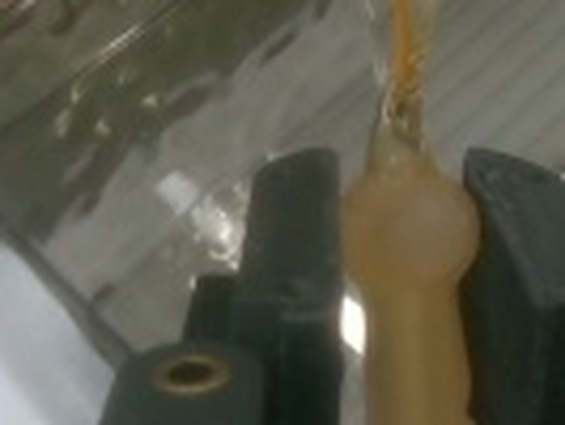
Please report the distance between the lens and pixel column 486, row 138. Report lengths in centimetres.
Around 27.5 centimetres.
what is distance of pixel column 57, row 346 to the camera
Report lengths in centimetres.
About 26.4 centimetres from the camera.
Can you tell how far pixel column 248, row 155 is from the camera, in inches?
Looks like 11.1 inches.
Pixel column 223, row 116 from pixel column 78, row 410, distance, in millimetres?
My estimate is 89 millimetres.
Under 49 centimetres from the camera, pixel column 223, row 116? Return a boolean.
True
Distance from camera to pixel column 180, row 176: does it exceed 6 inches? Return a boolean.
True
